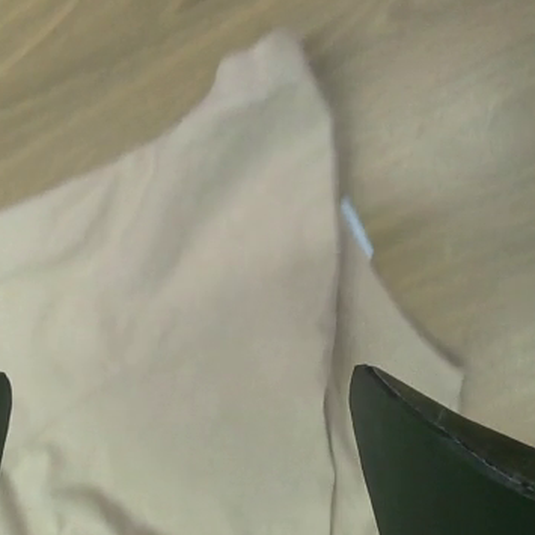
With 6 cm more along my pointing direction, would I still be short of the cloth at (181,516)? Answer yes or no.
No
